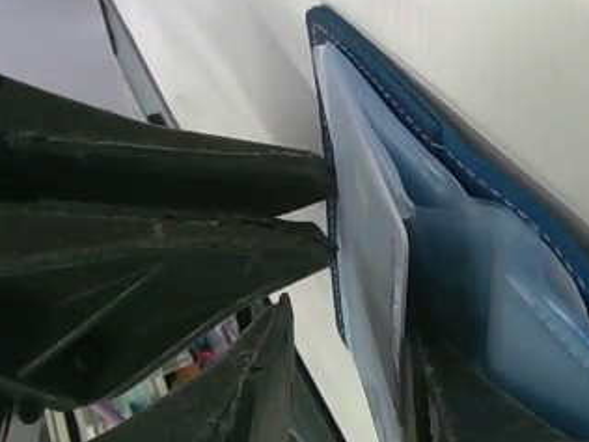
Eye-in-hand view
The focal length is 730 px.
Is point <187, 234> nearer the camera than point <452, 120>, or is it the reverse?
point <452, 120>
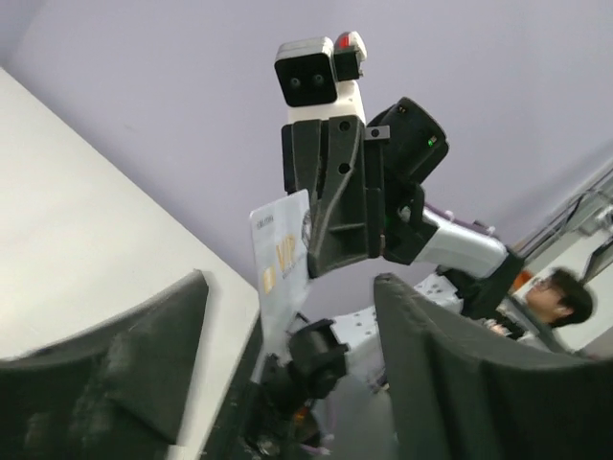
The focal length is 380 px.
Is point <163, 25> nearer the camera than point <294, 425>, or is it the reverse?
point <294, 425>
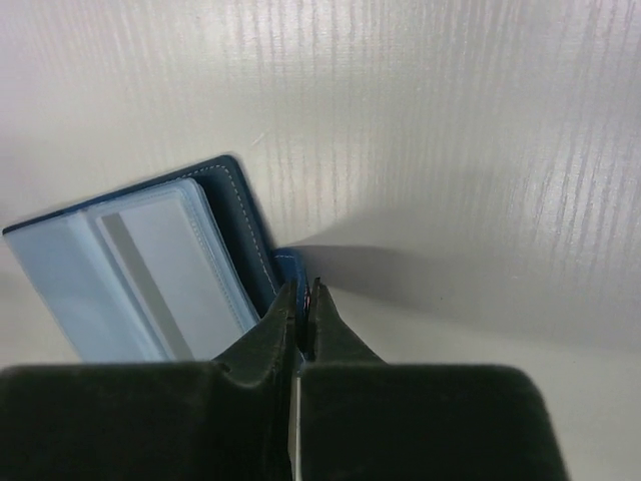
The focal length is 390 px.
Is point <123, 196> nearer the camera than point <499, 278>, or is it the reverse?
point <499, 278>
